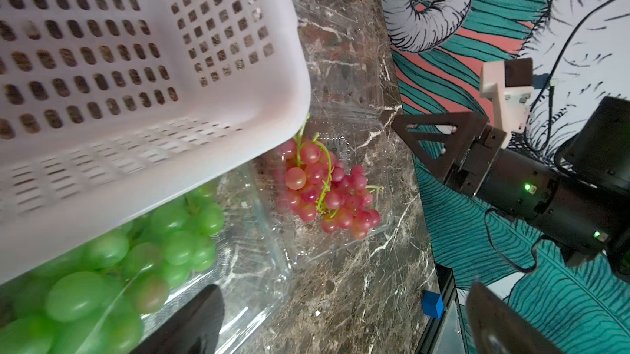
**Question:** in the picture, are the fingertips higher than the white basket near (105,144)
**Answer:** No.

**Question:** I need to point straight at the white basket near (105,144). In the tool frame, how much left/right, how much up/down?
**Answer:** 0.145 meters left; 0.025 meters up.

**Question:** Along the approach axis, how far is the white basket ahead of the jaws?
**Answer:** 0.077 meters.

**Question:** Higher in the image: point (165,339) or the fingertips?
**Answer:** The fingertips.

